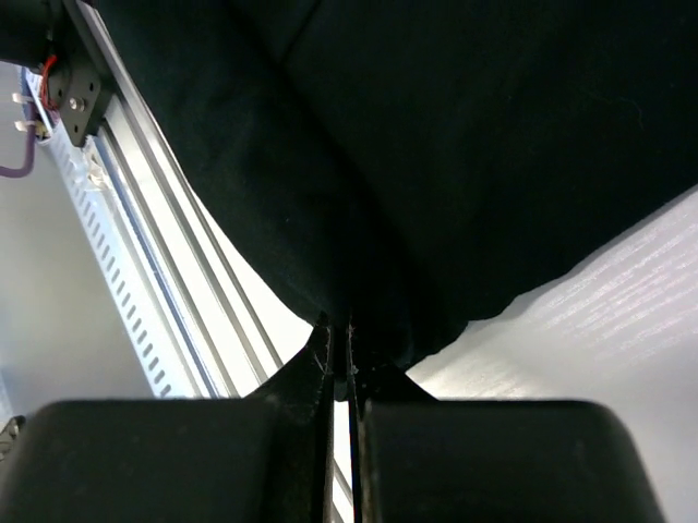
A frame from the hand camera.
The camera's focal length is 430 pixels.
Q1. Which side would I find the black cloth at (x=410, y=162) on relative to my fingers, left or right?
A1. Right.

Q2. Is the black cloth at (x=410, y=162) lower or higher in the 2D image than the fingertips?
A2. Higher.

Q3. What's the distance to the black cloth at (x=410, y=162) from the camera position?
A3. Roughly 16.0 cm.

